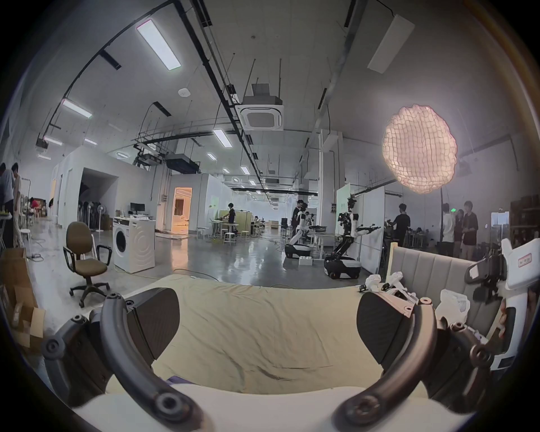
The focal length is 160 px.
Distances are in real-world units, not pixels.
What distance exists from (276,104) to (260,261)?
3554 mm

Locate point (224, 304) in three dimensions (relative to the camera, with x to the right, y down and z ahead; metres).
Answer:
(-0.271, 0.522, 0.828)

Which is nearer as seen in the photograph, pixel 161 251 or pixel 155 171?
pixel 161 251

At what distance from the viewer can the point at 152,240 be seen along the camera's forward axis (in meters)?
2.206

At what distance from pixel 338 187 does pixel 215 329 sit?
666.4cm

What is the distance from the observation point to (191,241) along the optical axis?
5.393 metres

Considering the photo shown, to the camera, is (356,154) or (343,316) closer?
(343,316)

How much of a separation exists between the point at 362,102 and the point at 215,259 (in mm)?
6647

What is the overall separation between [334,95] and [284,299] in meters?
5.852

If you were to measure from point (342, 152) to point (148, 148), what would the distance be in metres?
8.303

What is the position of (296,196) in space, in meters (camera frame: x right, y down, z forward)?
(1.333, -1.032, 7.921)

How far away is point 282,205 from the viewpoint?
7.893 metres

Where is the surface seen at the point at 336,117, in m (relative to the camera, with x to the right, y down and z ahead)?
(2.616, -3.914, 5.152)

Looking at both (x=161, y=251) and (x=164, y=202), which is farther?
(x=164, y=202)

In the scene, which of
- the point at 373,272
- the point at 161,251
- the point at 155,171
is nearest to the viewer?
the point at 373,272

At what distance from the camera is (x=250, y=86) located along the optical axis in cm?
401.6

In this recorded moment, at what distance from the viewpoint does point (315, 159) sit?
23.800 ft

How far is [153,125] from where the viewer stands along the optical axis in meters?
5.378

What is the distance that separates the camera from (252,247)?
5.530 meters

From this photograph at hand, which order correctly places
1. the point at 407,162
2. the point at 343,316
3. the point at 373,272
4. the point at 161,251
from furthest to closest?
the point at 161,251
the point at 373,272
the point at 407,162
the point at 343,316

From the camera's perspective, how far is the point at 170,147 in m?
6.261

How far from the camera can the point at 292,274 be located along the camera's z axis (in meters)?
2.951

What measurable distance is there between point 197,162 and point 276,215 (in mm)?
4815
